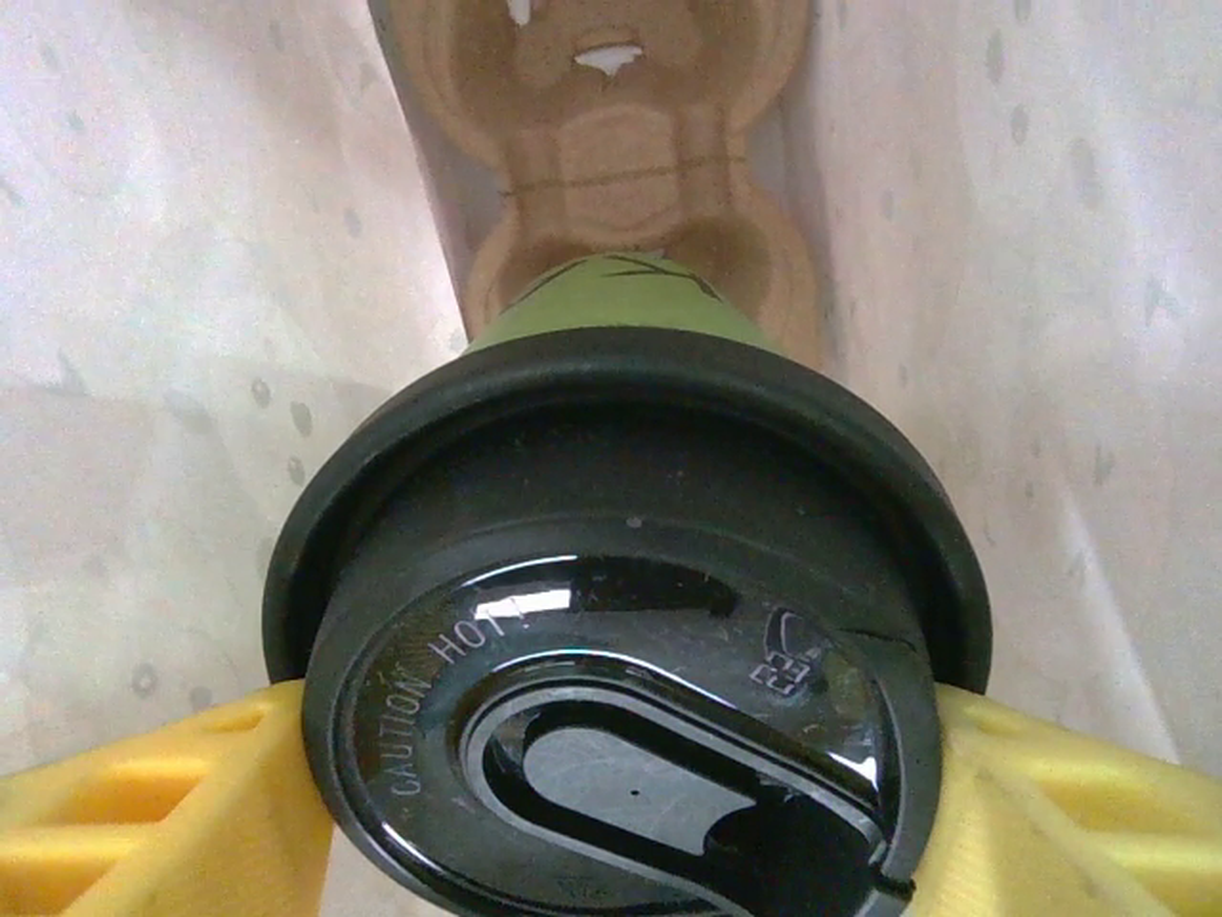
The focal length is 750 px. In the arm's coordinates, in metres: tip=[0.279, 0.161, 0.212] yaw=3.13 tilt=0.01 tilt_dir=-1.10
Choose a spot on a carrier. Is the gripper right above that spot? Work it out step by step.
Carrier: pixel (621, 115)
Spot straight below the gripper: (618, 726)
Offset right in the image ≈ 0.000 m
Offset up in the image ≈ 0.066 m
Image right, in the arm's axes = (cos(yaw), sin(yaw)) = (cos(3.13), sin(3.13)) = (-1.000, 0.012)
Image up, in the arm's axes = (-sin(yaw), cos(yaw)) = (-0.012, -1.000)
Move = offset right × image right + offset up × image up = 0.000 × (-1.000, 0.012) + 0.066 × (-0.012, -1.000) = (-0.001, -0.066) m
Goal = tip + move = (0.279, 0.161) + (-0.001, -0.066) = (0.278, 0.095) m
Distance to move = √((-0.001)² + (-0.066)²) = 0.066 m
Lined up (within 0.02 m)? 0.066 ≥ 0.02, so no
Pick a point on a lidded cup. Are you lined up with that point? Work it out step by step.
Lidded cup: pixel (631, 631)
Spot straight below the gripper: (618, 726)
Offset right in the image ≈ 0.001 m
Offset up in the image ≈ 0.028 m
Image right, in the arm's axes = (cos(yaw), sin(yaw)) = (cos(3.13), sin(3.13)) = (-1.000, 0.012)
Image up, in the arm's axes = (-sin(yaw), cos(yaw)) = (-0.012, -1.000)
Move = offset right × image right + offset up × image up = 0.001 × (-1.000, 0.012) + 0.028 × (-0.012, -1.000) = (-0.001, -0.028) m
Goal = tip + move = (0.279, 0.161) + (-0.001, -0.028) = (0.278, 0.133) m
Distance to move = √((-0.001)² + (-0.028)²) = 0.028 m
Lined up (within 0.02 m)? 0.028 ≥ 0.02, so no
